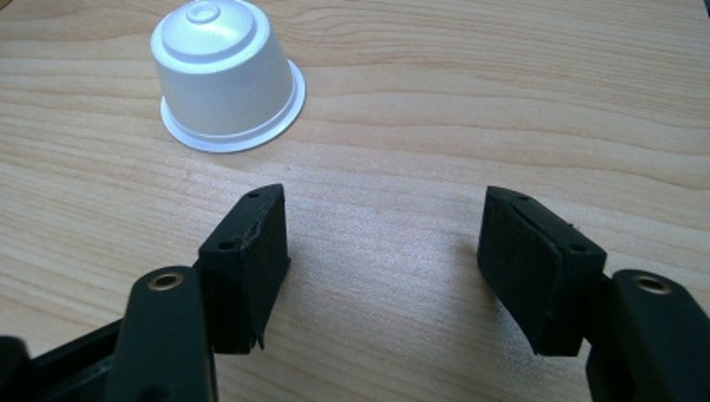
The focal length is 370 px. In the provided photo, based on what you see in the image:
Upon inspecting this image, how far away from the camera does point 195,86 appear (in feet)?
0.36

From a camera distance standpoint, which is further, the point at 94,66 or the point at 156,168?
the point at 94,66

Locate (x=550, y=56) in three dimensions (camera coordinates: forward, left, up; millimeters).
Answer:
(150, -81, 60)

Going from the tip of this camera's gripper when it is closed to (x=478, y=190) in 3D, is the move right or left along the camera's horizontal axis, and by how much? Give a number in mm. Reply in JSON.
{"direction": "right", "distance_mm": 32}

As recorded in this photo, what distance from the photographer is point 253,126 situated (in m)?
0.12

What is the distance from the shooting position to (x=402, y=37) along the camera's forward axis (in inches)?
6.13

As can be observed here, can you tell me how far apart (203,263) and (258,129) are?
0.07m

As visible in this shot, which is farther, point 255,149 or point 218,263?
point 255,149

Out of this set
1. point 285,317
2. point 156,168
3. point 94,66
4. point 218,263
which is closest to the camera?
point 218,263

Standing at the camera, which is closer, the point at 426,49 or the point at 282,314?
the point at 282,314

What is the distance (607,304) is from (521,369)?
4.1 centimetres

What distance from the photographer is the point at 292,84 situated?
0.13 m

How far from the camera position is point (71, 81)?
0.14 m

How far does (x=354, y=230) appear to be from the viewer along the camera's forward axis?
0.366 ft

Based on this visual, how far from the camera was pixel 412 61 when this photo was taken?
5.84 inches

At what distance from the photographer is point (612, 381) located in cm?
5.8

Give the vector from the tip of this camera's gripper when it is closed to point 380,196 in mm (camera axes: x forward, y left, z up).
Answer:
(5, 0, 8)

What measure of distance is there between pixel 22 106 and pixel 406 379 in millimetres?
166

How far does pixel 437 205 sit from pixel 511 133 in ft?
0.14

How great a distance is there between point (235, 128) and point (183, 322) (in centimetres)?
8.3

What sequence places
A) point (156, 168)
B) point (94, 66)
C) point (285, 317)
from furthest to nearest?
point (94, 66) > point (156, 168) > point (285, 317)

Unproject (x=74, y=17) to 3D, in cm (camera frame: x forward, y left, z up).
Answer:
(16.2, 12.5, 8.2)

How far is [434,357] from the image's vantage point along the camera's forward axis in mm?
94

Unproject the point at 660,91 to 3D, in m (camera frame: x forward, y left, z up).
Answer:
(0.141, -0.119, 0.043)

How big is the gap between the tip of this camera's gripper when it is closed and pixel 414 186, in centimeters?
1.7

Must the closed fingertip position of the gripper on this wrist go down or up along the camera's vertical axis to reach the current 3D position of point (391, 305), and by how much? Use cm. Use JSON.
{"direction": "down", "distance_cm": 2.2}
